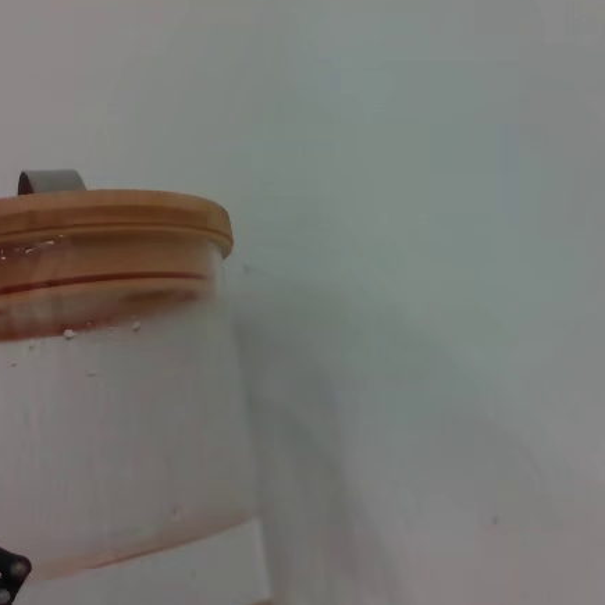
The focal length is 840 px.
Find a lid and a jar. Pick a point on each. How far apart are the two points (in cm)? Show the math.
Lid: at (52, 262), depth ≈ 30.0 cm
Jar: at (73, 426), depth ≈ 30.8 cm
Difference across the image ≈ 6.0 cm
Depth difference = 30.8 - 30.0 = 0.8 cm
Distance = sqrt(difference across the image^2 + depth difference^2) = sqrt(6.0^2 + 0.8^2) = 6.1 cm
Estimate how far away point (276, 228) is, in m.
0.463
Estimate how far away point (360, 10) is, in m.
0.466
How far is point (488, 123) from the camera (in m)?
0.432
